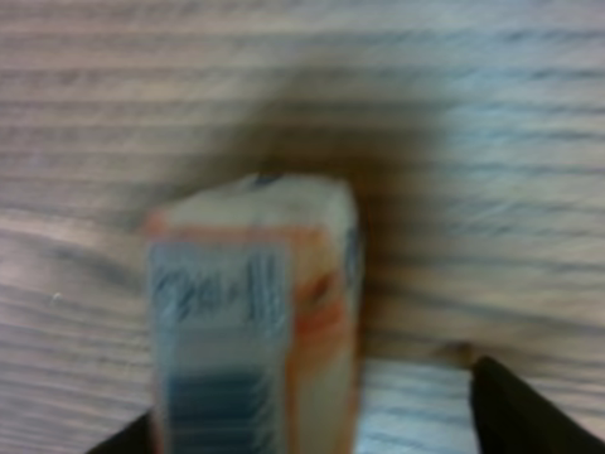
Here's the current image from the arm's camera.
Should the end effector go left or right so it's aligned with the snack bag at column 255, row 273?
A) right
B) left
B
